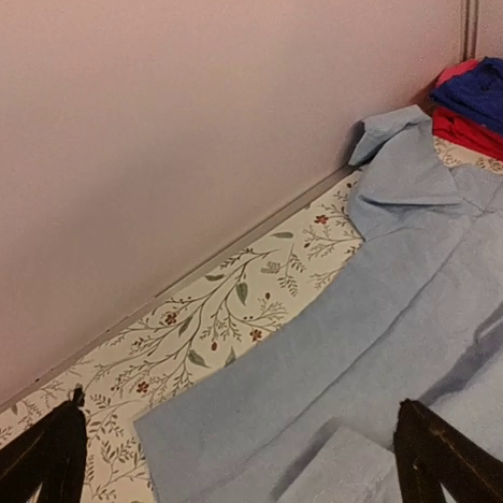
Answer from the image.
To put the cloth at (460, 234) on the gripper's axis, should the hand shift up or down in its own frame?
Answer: Down.
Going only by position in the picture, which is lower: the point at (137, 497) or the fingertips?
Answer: The point at (137, 497).
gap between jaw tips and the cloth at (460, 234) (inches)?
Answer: ~17 in.
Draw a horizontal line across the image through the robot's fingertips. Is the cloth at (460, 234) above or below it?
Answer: Above.
